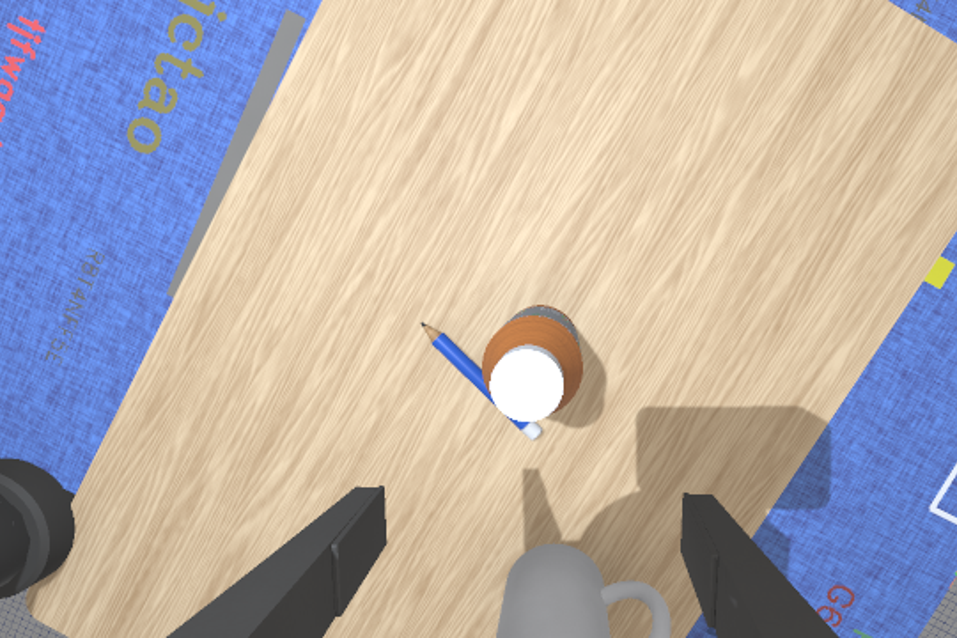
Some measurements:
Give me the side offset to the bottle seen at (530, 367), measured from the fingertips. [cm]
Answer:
0.6 centimeters to the left.
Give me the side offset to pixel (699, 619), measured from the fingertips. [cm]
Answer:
9.9 centimeters to the right.
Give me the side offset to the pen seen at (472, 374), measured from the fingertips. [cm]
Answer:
5.2 centimeters to the left.
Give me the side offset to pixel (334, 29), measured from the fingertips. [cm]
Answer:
13.6 centimeters to the left.
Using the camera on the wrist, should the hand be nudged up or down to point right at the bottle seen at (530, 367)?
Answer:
Up.
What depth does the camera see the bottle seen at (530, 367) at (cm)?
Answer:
20.2 centimeters.
